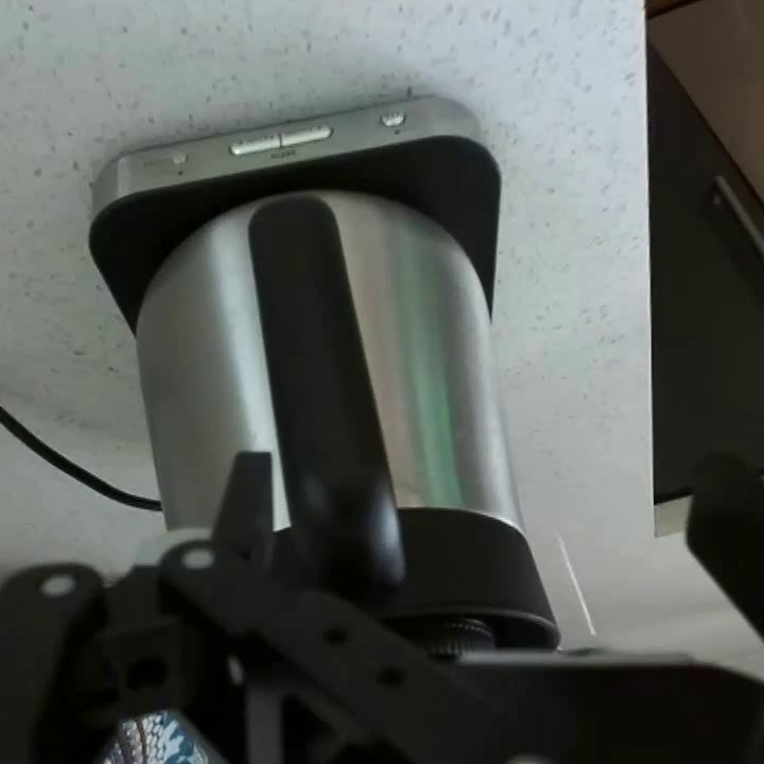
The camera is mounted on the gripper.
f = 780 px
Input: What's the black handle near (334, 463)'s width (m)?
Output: 0.028 metres.
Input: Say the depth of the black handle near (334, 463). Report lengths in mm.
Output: 207 millimetres.
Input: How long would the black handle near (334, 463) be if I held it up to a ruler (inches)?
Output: 4.9 inches.
